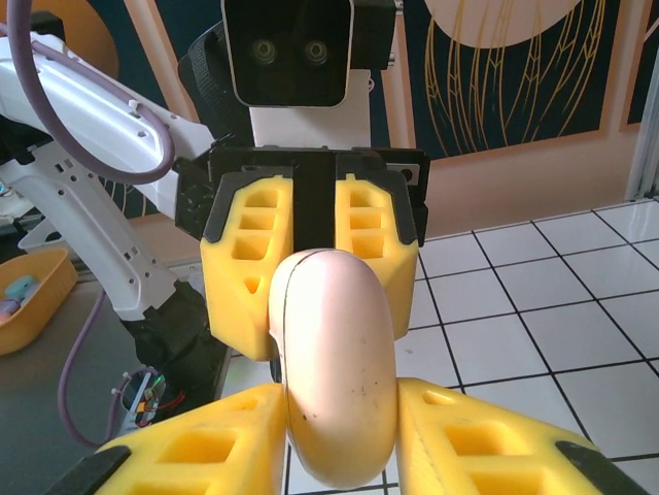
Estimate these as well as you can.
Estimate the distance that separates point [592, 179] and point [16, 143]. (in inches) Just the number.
33.2
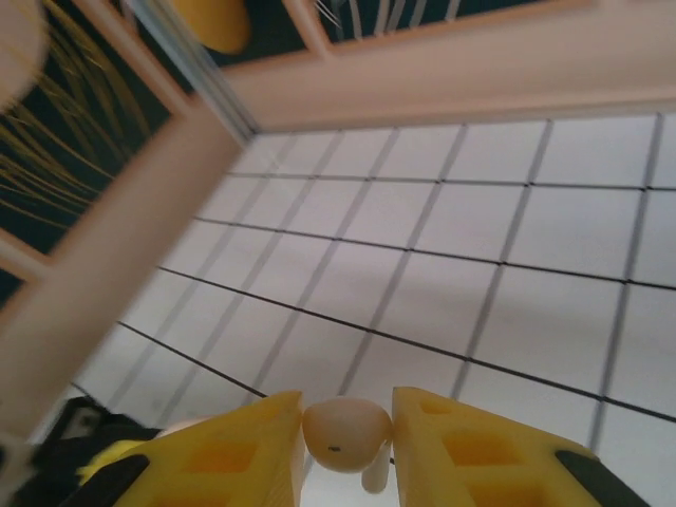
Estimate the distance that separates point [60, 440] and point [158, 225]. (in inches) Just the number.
22.7
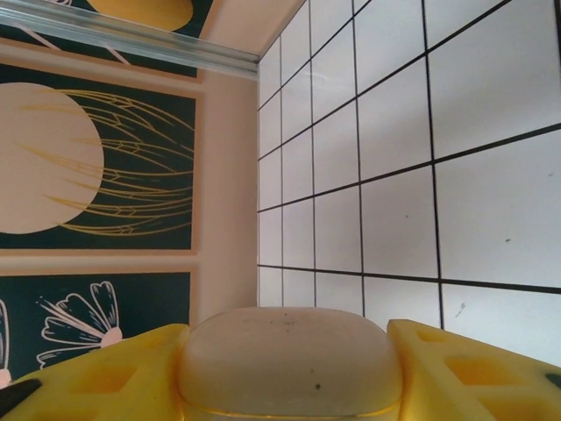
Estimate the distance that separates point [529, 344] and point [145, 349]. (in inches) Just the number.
9.6
